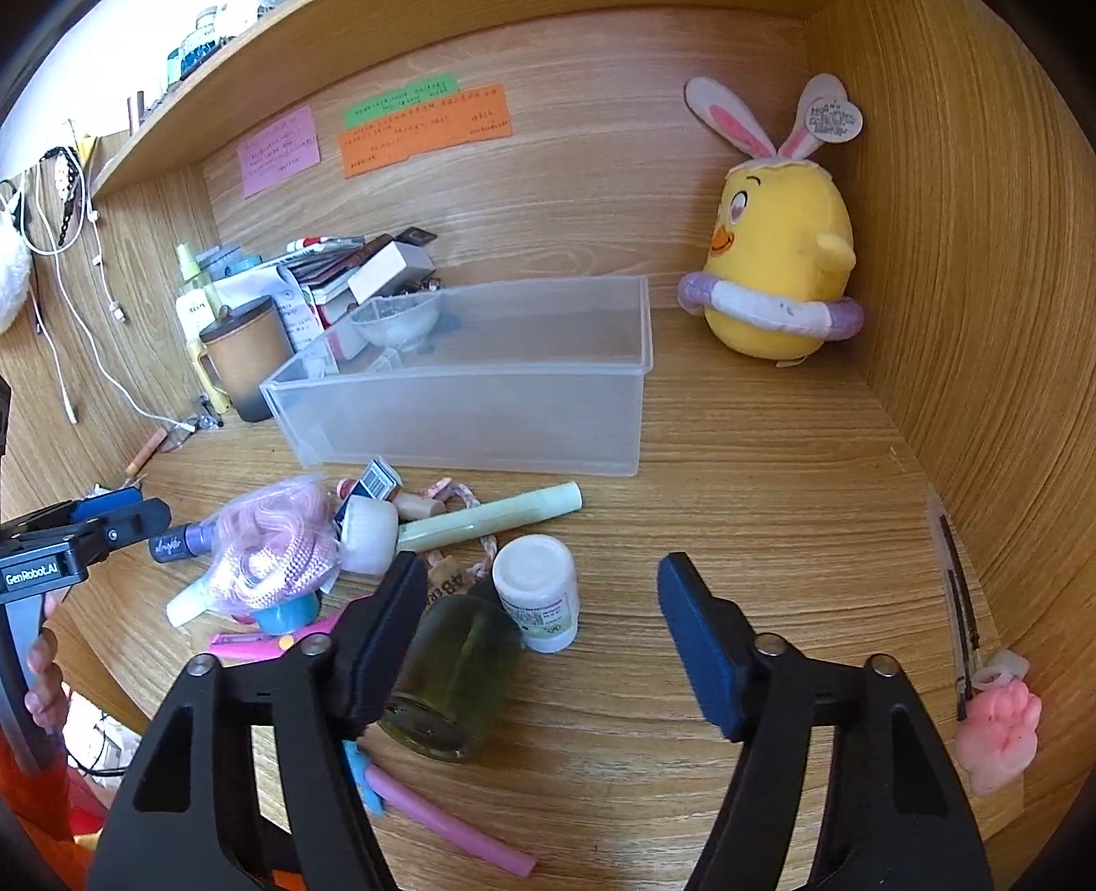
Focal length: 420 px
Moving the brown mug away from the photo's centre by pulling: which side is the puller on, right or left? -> Left.
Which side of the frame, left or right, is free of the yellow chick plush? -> Left.
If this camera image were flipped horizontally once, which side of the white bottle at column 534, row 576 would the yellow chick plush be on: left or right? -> Left.
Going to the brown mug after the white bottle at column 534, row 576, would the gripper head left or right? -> Left.
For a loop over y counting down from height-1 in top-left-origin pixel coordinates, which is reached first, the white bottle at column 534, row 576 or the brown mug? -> The white bottle.
